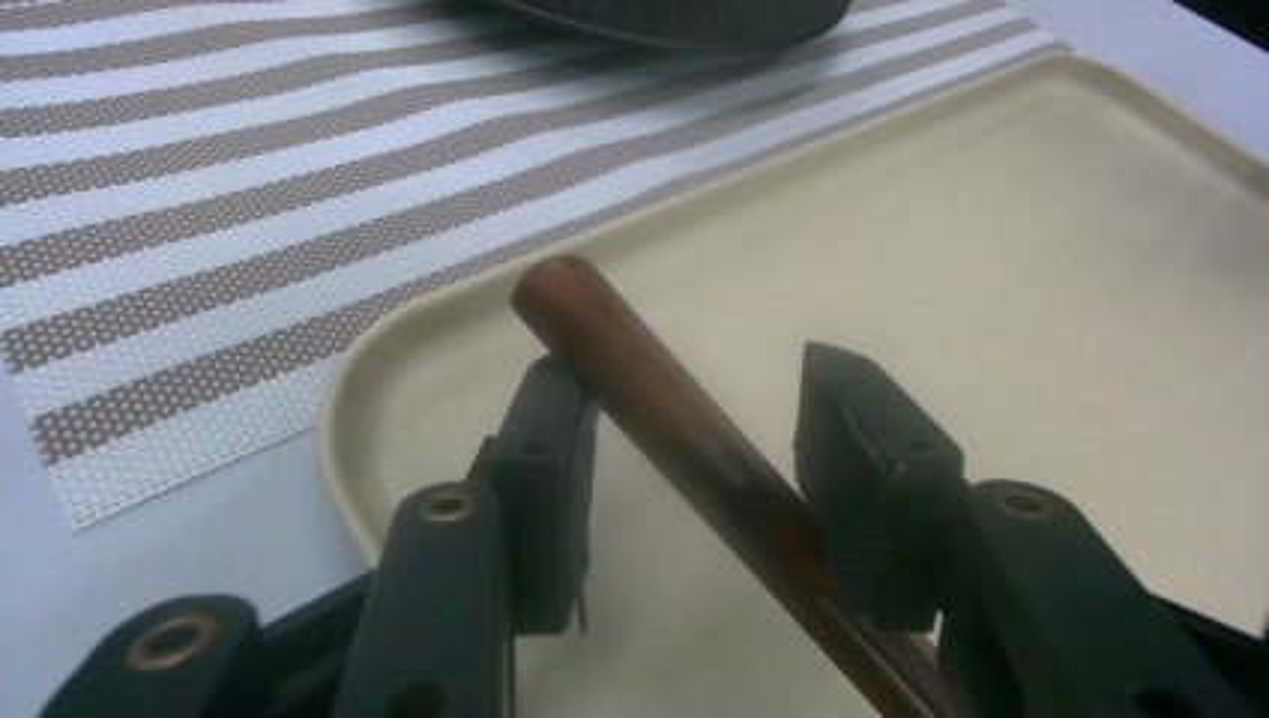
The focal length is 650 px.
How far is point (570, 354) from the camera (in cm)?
9.0
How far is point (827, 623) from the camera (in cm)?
8.7
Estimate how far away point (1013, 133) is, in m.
0.269
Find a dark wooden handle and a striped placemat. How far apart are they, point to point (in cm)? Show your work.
Dark wooden handle: at (570, 306), depth ≈ 8.9 cm
Striped placemat: at (282, 160), depth ≈ 17.0 cm
Gap across the image ≈ 9.6 cm
Depth gap = 17.0 − 8.9 = 8.1 cm
Total distance = √(gap across the image² + depth gap²) = √(9.6² + 8.1²) = 12.6 cm
